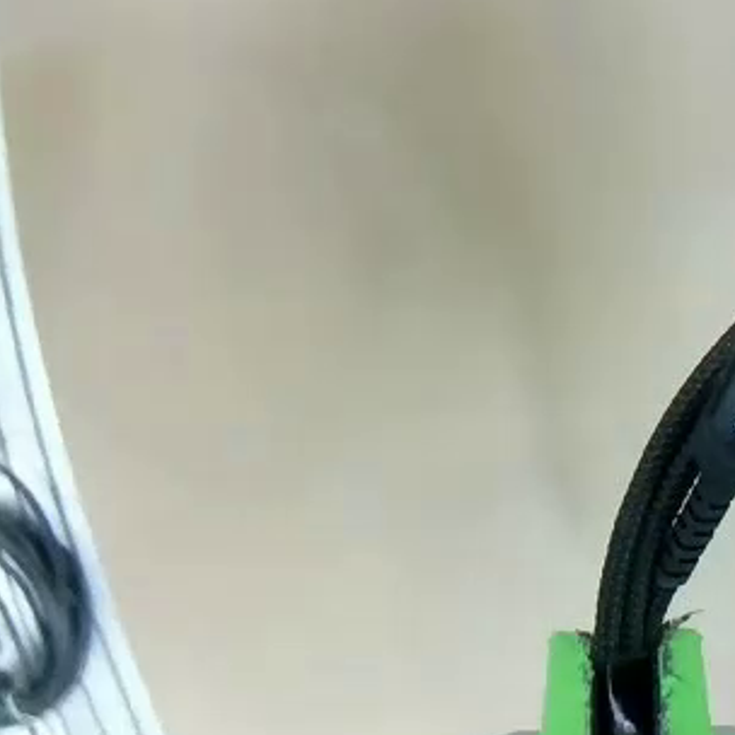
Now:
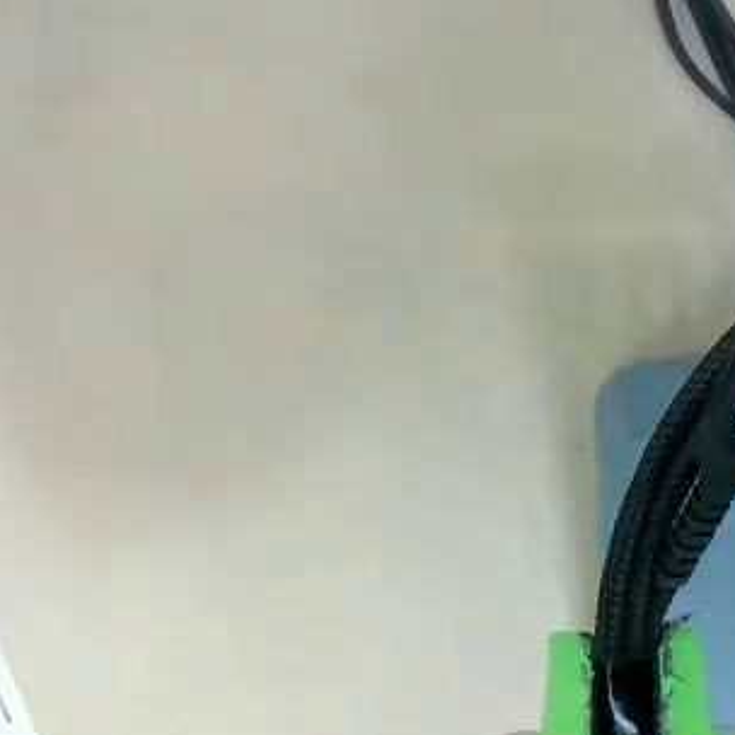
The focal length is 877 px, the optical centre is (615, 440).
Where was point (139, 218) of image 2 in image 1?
[377, 477]
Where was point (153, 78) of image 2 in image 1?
[386, 339]
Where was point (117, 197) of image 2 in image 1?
[352, 455]
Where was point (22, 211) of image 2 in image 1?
[243, 461]
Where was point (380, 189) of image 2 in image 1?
[626, 458]
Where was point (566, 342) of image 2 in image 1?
out of view
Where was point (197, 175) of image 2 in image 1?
[439, 439]
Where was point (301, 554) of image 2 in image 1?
out of view
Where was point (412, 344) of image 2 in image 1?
hidden
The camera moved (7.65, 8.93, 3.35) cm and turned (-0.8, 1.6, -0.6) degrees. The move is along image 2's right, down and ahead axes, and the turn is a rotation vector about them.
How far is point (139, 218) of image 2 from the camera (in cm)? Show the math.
In image 1: (377, 477)
Lens distortion: too large to triangulate
Depth ≈ 28.2 cm
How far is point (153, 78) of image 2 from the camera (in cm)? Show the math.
In image 1: (386, 339)
Lens distortion: too large to triangulate
Depth ≈ 26.8 cm
